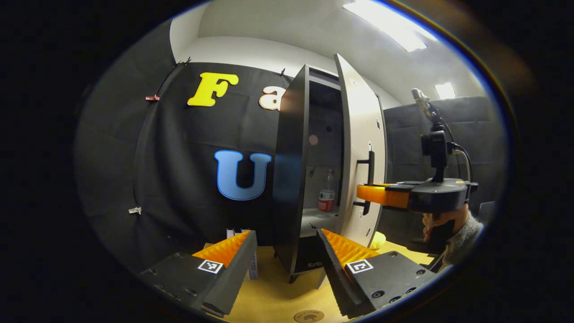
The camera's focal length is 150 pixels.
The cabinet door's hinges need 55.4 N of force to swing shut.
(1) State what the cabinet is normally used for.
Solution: Storing things
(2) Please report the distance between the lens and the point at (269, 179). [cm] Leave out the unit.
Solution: 82
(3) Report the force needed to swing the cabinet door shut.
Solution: The cabinet door needs 55.4 N of force to swing shut.
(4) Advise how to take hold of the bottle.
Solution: Grip its sides, keep it upright
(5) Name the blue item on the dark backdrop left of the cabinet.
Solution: A letter U
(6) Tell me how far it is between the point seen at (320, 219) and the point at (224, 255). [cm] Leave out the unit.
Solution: 52
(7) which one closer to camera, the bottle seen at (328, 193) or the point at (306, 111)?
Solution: point at (306, 111)
